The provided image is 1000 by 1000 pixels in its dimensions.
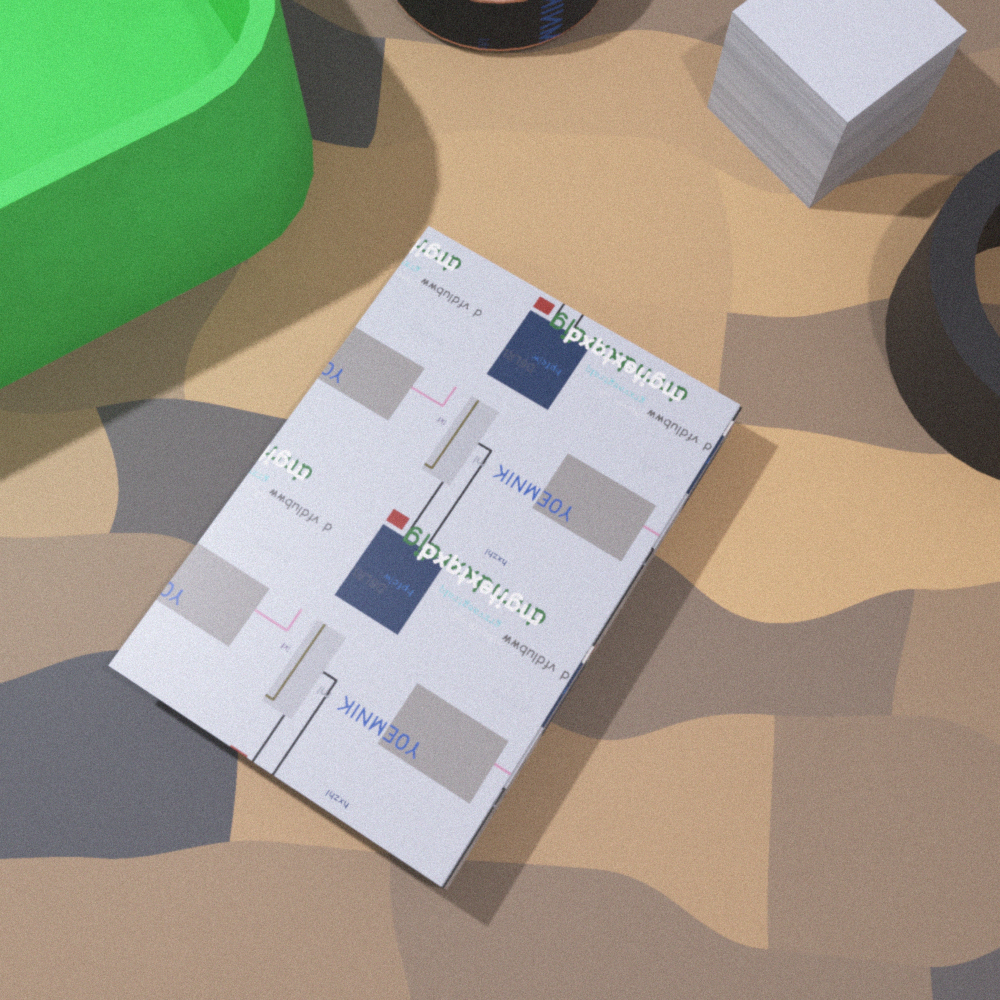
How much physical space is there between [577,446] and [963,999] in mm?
197

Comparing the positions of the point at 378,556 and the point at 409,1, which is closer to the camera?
the point at 378,556

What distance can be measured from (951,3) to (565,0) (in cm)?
14.6

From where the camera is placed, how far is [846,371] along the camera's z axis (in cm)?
44.4

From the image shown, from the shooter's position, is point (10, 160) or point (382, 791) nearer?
point (382, 791)

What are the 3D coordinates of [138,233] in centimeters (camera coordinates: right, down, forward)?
(-11.1, -8.2, 40.8)

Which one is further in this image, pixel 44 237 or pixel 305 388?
pixel 305 388

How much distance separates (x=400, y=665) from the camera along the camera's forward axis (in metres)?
0.39

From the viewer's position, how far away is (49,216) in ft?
1.24

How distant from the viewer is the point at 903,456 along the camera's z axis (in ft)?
1.43

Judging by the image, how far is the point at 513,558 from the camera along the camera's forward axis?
0.40 m

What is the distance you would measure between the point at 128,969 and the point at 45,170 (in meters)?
0.23

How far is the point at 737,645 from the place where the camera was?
0.42 meters

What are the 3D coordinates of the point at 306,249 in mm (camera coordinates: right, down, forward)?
(-66, -86, 457)

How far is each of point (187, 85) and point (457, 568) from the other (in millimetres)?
208

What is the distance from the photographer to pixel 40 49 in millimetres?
477

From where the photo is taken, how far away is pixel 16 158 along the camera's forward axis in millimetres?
463
